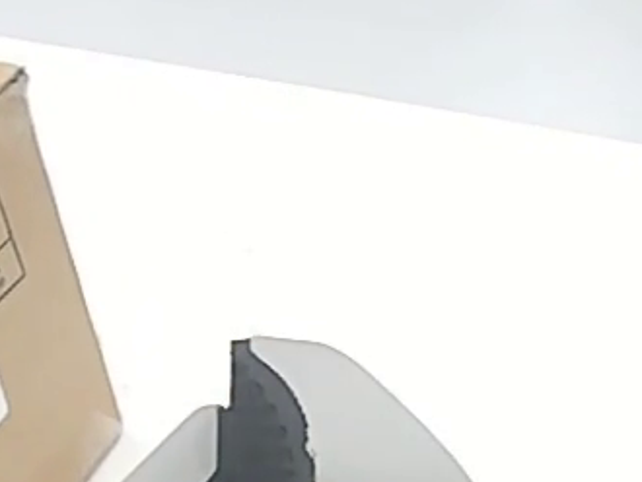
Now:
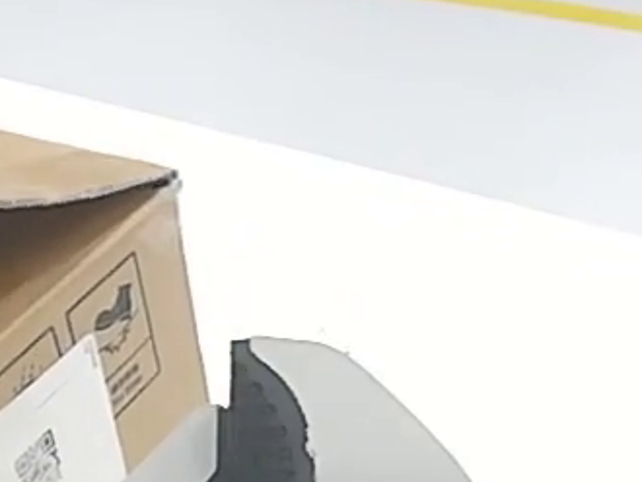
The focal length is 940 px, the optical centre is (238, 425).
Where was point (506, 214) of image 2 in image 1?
[400, 111]
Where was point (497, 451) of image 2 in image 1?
[397, 325]
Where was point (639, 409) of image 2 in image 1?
[530, 277]
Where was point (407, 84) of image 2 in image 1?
[319, 25]
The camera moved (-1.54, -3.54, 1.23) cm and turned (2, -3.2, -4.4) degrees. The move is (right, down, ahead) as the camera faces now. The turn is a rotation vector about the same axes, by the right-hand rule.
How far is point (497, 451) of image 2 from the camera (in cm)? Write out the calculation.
Same point in image 1: (397, 325)
Lens distortion: small
With the camera's turn undone = (397, 325) rotated by (-2, 3.2, 4.4) degrees = (457, 372)
Disparity in y = 372 - 451 = -79 px
Pixels from centre = 372 - 425 = -53 px
Depth = (focal length × move down - pixels from centre × move ahead) / disparity = (940 × (-3.54) - (-53) × 1.23) / (-79) = (-3327.6 - (-65.19)) / (-79) = -3262.41 / (-79) = 41.3 cm
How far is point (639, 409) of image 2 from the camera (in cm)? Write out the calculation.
Same point in image 1: (530, 277)
Lens distortion: too large to triangulate
Depth ≈ 41.7 cm
